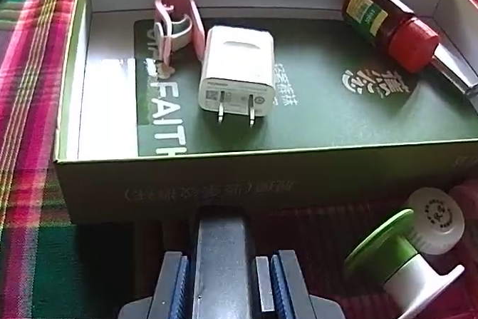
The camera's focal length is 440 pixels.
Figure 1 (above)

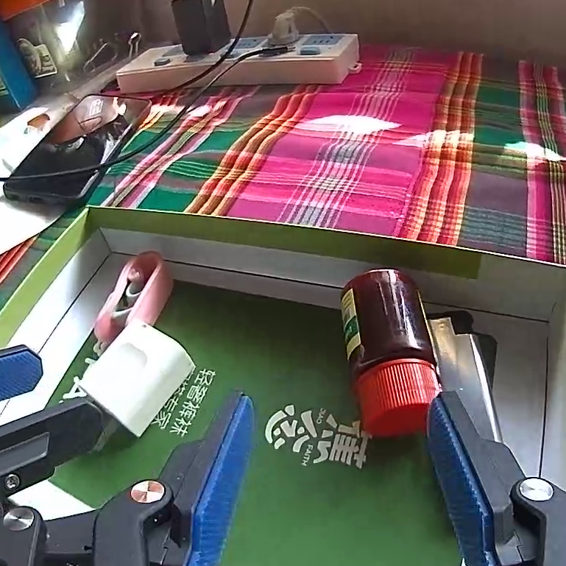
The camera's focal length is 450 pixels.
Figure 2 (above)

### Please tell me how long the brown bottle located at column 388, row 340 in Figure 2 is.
close to 6.1 cm

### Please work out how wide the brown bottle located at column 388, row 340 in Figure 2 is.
I'd put it at 2.9 cm.

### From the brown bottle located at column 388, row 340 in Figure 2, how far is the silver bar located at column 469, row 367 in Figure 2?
They're about 3.6 cm apart.

